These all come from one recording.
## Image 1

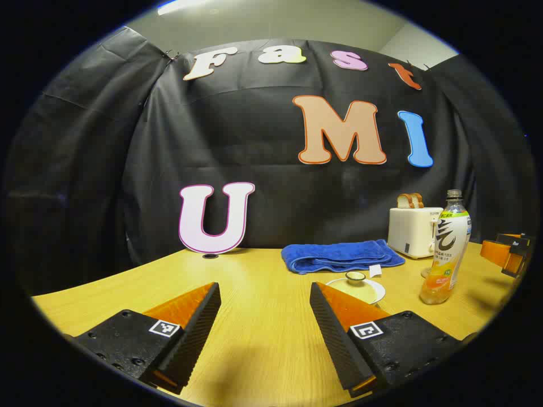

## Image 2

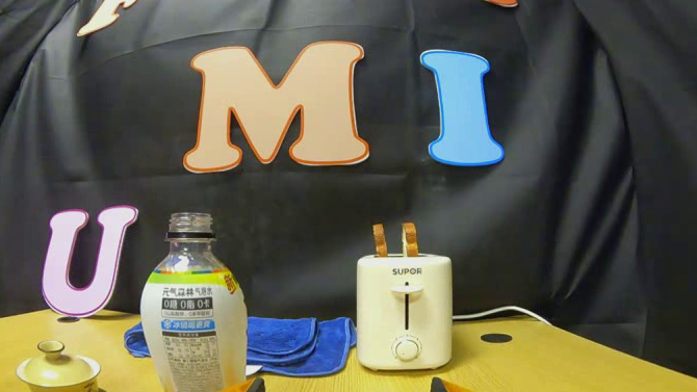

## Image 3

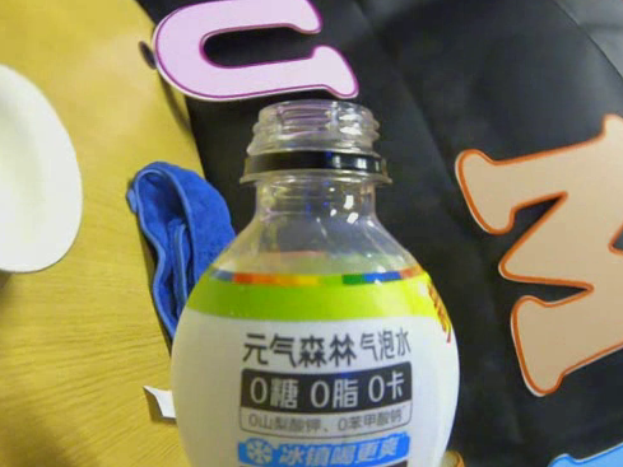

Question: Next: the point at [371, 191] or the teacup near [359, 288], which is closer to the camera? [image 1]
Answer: the teacup near [359, 288]

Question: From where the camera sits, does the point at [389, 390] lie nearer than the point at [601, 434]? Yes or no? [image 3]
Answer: yes

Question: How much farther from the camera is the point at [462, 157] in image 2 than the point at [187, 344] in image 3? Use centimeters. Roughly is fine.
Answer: 58 centimeters

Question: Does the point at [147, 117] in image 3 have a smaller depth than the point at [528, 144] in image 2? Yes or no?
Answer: yes

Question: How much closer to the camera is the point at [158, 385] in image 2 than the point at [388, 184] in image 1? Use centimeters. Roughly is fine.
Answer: 32 centimeters

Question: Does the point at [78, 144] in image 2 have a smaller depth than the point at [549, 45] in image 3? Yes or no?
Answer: no

